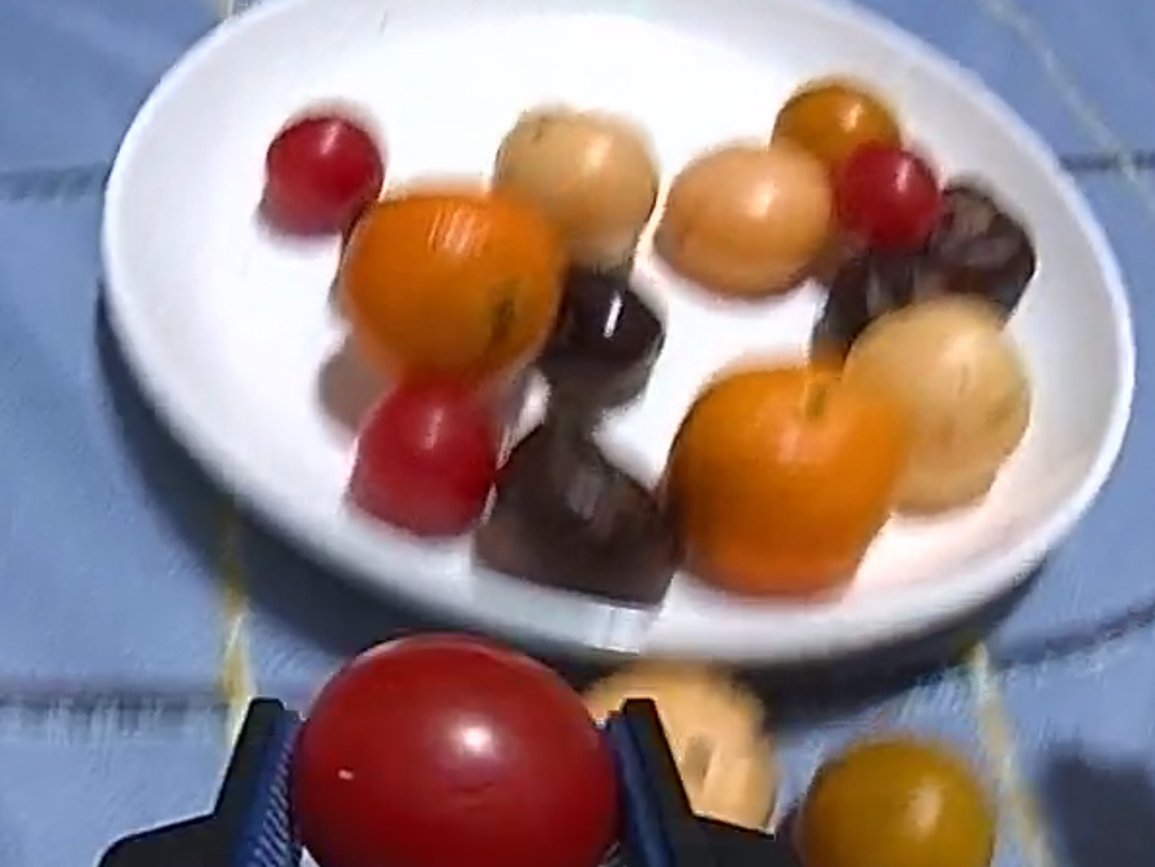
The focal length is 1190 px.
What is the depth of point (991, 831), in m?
0.187
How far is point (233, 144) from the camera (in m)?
0.312
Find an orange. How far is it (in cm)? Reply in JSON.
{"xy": [780, 457], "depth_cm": 21.8}
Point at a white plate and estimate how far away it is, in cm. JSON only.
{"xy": [438, 47], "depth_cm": 35.4}
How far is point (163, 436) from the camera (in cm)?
26.7
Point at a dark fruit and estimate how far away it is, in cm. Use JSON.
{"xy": [577, 519], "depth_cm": 21.2}
